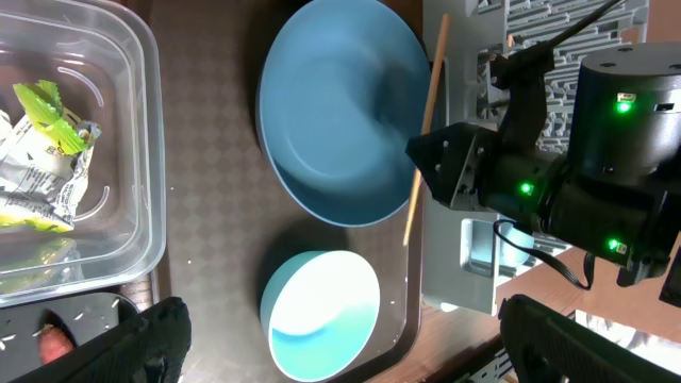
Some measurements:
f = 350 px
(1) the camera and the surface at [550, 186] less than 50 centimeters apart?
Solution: yep
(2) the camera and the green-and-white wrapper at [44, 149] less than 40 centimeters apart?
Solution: yep
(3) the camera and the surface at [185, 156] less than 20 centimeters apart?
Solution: nope
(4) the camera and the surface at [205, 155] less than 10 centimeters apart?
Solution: nope
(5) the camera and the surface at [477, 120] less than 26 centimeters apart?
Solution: nope
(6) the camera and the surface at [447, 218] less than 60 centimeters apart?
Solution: yep
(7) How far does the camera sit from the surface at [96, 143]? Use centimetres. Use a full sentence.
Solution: The distance from the camera to the surface at [96, 143] is 23.1 centimeters.
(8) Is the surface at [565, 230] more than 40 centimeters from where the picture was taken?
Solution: nope
